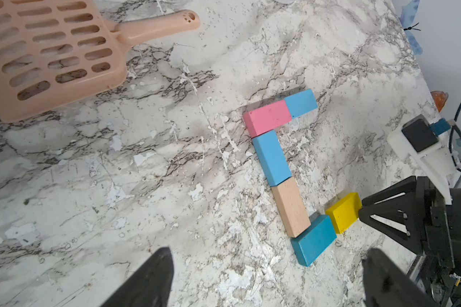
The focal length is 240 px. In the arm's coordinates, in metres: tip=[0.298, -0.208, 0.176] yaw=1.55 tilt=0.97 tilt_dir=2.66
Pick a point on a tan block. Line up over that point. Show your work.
Tan block: at (286, 192)
Where the gripper would land: (169, 234)
Gap right in the picture ≈ 0.123 m
Gap up in the picture ≈ 0.041 m
Picture right, in the arm's axes = (cos(yaw), sin(yaw)) = (cos(1.55), sin(1.55)) = (0.021, 1.000)
Picture up, in the arm's axes = (-sin(yaw), cos(yaw)) = (-1.000, 0.021)
Move = gap right · picture right + gap up · picture up = 0.123 · (0.021, 1.000) + 0.041 · (-1.000, 0.021) = (-0.038, 0.124) m
Goal = tip + move = (0.298, -0.208) + (-0.038, 0.124) = (0.260, -0.084) m
Length of the move = √((-0.038)² + 0.124²) = 0.130 m
Already lined up (within 0.02 m)? 0.130 ≥ 0.02, so no
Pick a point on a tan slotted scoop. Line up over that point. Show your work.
Tan slotted scoop: at (43, 51)
Where the gripper would land: (169, 234)
Gap right in the picture ≈ -0.118 m
Gap up in the picture ≈ 0.128 m
Picture right, in the arm's axes = (cos(yaw), sin(yaw)) = (cos(1.55), sin(1.55)) = (0.021, 1.000)
Picture up, in the arm's axes = (-sin(yaw), cos(yaw)) = (-1.000, 0.021)
Move = gap right · picture right + gap up · picture up = -0.118 · (0.021, 1.000) + 0.128 · (-1.000, 0.021) = (-0.130, -0.115) m
Goal = tip + move = (0.298, -0.208) + (-0.130, -0.115) = (0.168, -0.323) m
Length of the move = √((-0.130)² + (-0.115)²) = 0.174 m
Already lined up (within 0.02 m)? 0.174 ≥ 0.02, so no
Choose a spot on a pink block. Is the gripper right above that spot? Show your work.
Pink block: at (271, 116)
Where the gripper would land: (169, 234)
Gap right in the picture ≈ 0.101 m
Gap up in the picture ≈ 0.125 m
Picture right, in the arm's axes = (cos(yaw), sin(yaw)) = (cos(1.55), sin(1.55)) = (0.021, 1.000)
Picture up, in the arm's axes = (-sin(yaw), cos(yaw)) = (-1.000, 0.021)
Move = gap right · picture right + gap up · picture up = 0.101 · (0.021, 1.000) + 0.125 · (-1.000, 0.021) = (-0.123, 0.104) m
Goal = tip + move = (0.298, -0.208) + (-0.123, 0.104) = (0.175, -0.104) m
Length of the move = √((-0.123)² + 0.104²) = 0.161 m
Lined up (within 0.02 m)? 0.161 ≥ 0.02, so no
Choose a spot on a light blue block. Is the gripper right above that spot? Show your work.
Light blue block: at (300, 102)
Where the gripper would land: (169, 234)
Gap right in the picture ≈ 0.149 m
Gap up in the picture ≈ 0.155 m
Picture right, in the arm's axes = (cos(yaw), sin(yaw)) = (cos(1.55), sin(1.55)) = (0.021, 1.000)
Picture up, in the arm's axes = (-sin(yaw), cos(yaw)) = (-1.000, 0.021)
Move = gap right · picture right + gap up · picture up = 0.149 · (0.021, 1.000) + 0.155 · (-1.000, 0.021) = (-0.152, 0.152) m
Goal = tip + move = (0.298, -0.208) + (-0.152, 0.152) = (0.146, -0.056) m
Length of the move = √((-0.152)² + 0.152²) = 0.215 m
Lined up (within 0.02 m)? 0.215 ≥ 0.02, so no
